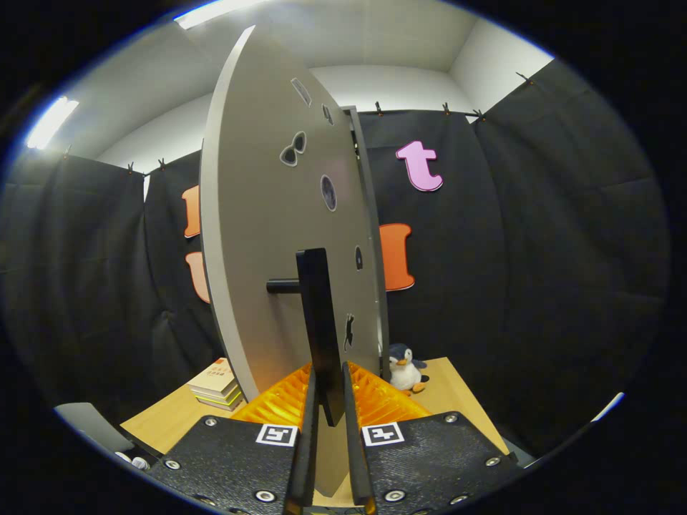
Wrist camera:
Tell me which of the spot at <485, 414> and the spot at <182, 287> is more distant from the lens.

spot at <182, 287>

Tell me which of the spot at <232, 336> and the spot at <174, 127> is more distant from the lens.

spot at <174, 127>

Tell me which of the spot at <517, 350> and the spot at <225, 317> is more distant from the lens.

spot at <517, 350>

need distance the spot at <485, 414> to the spot at <174, 127>
Use mm.

2260

Camera distance of the spot at <426, 102> in mm?

861

